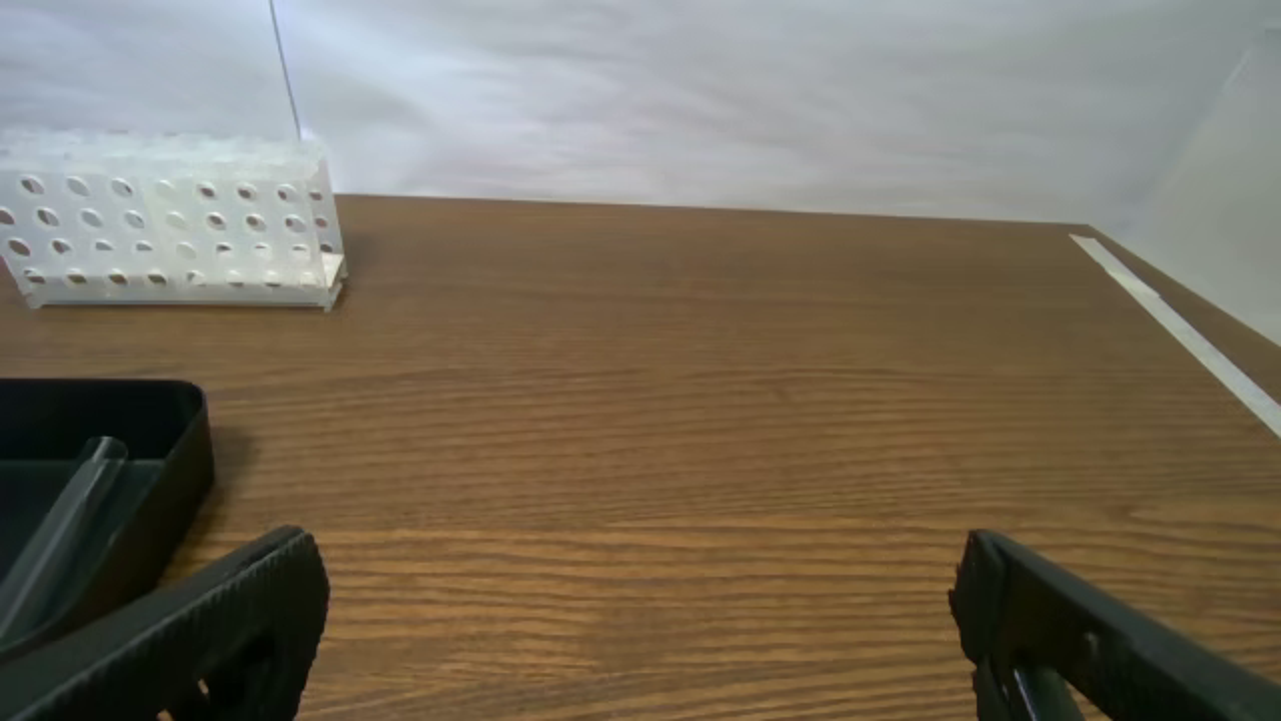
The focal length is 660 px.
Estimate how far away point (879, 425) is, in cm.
38.1
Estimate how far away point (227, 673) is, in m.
0.076
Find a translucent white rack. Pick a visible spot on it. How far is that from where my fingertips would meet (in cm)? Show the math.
Where the fingertips would meet: at (644, 561), depth ≈ 9.8 cm
Translucent white rack: at (171, 219), depth ≈ 38.4 cm
Ahead = object depth − fingertip depth = 38.4 − 9.8 = 28.6 cm
Right of the fingertips ≈ -27.9 cm
Down from the fingertips ≈ -11.7 cm
Distance = √(ahead² + right² + down²) = √(28.6² + (-27.9)² + (-11.7)²) = 41.6 cm
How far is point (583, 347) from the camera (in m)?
0.417
